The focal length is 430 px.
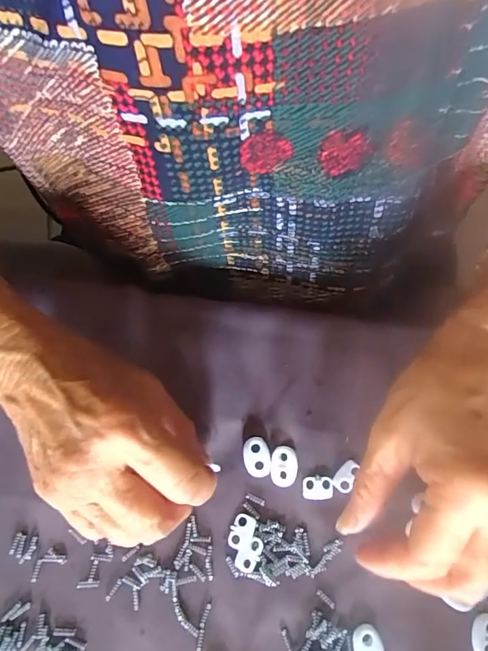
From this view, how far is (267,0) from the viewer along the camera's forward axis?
153 millimetres

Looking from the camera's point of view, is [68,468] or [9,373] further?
[9,373]

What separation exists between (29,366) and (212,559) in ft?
0.47

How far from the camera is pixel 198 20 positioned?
159 millimetres

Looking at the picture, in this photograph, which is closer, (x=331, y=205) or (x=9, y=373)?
(x=9, y=373)

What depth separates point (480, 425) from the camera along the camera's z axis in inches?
6.95

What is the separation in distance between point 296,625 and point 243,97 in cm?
26.2

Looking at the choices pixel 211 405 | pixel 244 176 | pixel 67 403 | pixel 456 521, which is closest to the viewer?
pixel 456 521

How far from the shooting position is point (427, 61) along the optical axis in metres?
0.18

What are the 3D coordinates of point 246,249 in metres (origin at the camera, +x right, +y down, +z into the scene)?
(0.002, -0.049, 0.289)

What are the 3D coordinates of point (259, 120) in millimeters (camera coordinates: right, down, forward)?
(7, -89, 196)

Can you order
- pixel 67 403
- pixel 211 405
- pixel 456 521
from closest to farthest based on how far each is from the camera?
1. pixel 456 521
2. pixel 67 403
3. pixel 211 405

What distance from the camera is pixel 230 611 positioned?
0.23 metres

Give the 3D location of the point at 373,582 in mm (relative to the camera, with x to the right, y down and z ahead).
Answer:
(72, 143, 230)

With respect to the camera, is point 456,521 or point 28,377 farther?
point 28,377

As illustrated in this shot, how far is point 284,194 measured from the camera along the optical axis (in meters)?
0.24

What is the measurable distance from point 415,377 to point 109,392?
14.2 centimetres

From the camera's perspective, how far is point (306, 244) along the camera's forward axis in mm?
267

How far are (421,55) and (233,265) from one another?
0.542 feet

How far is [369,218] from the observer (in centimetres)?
24.7

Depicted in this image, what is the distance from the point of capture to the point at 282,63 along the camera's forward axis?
0.17 meters

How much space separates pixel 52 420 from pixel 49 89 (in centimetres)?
15.3
